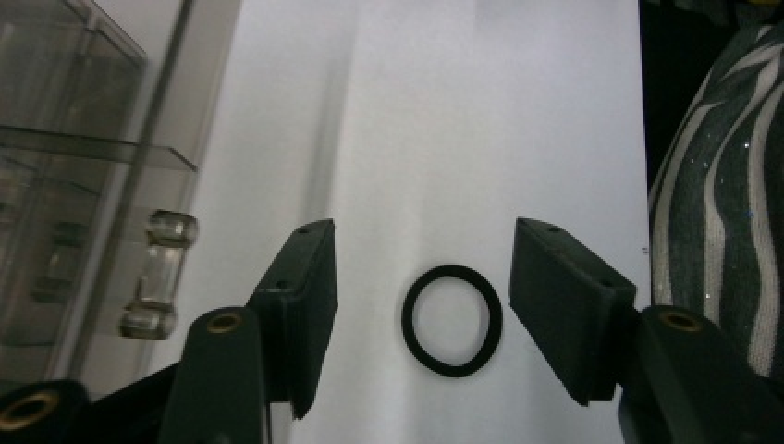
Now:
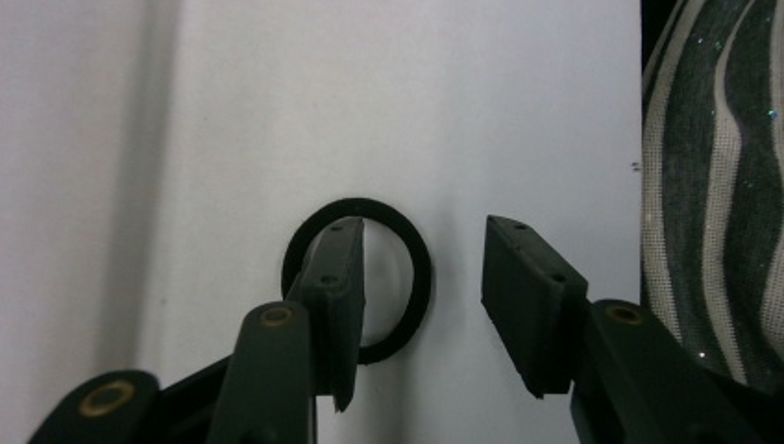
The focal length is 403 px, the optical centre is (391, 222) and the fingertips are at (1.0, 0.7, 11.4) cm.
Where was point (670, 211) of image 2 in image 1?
[676, 283]
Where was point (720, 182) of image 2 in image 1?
[712, 263]
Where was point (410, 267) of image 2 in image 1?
[487, 312]
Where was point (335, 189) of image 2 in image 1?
[436, 258]
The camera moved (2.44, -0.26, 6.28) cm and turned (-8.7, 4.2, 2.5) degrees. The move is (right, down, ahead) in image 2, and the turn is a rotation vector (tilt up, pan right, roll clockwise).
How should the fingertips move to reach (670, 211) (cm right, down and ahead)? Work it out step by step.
Match in image 1: (676, 283)
Lens distortion: small
Corrected for the turn = (676, 283) rotated by (8.7, -4.2, -2.5) degrees = (633, 209)
Parallax in x = 633 - 670 = -37 px
Pixels from centre = 633 - 391 = 242 px
Depth = (focal length · move right - pixels from centre · move ahead) / parallax = (403 · 2.44 - 242 · 6.28) / (-37) = (983.32 - 1519.76) / (-37) = -536.44 / (-37) = 14.5 cm
Right of the camera = (x - centre x) · depth / focal length = (670 - 391) · 14.5 / 403 = 10.0 cm
Down from the camera = (y - centre y) · depth / focal length = (211 - 222) · 14.5 / 403 = -0.4 cm
From the fingertips = (right, down, depth) - fingertips = (10.0, -0.4, 14.5) - (1.0, 0.7, 11.4) = (9.0, -1.1, 3.1) cm
If I closed now, would that point be between the fingertips? no
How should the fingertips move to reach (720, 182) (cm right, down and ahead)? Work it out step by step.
Match in image 1: (712, 263)
Lens distortion: small
Corrected for the turn = (712, 263) rotated by (8.7, -4.2, -2.5) degrees = (666, 188)
Parallax in x = 666 - 720 = -54 px
Pixels from centre = 666 - 391 = 275 px
Depth = (focal length · move right - pixels from centre · move ahead) / parallax = (403 · 2.44 - 275 · 6.28) / (-54) = (983.32 - 1727) / (-54) = -743.68 / (-54) = 13.8 cm
Right of the camera = (x - centre x) · depth / focal length = (720 - 391) · 13.8 / 403 = 11.3 cm
Down from the camera = (y - centre y) · depth / focal length = (182 - 222) · 13.8 / 403 = -1.4 cm
From the fingertips = (right, down, depth) - fingertips = (11.3, -1.4, 13.8) - (1.0, 0.7, 11.4) = (10.3, -2.1, 2.4) cm
If I closed now, would that point be between the fingertips? no
